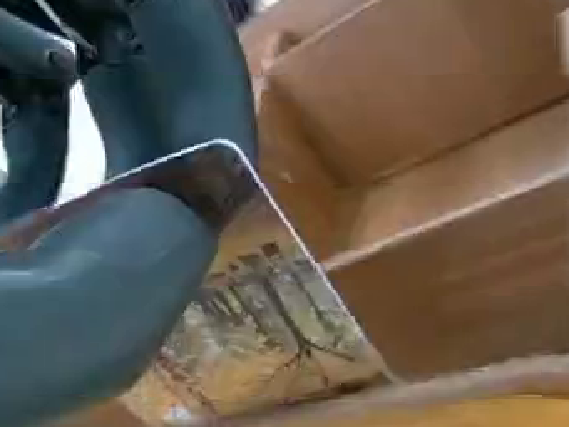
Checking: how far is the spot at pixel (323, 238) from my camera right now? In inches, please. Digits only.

9.5

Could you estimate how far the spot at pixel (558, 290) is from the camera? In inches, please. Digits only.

5.3

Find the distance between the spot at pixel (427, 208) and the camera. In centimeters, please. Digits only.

22.1

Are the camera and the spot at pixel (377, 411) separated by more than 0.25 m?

No.

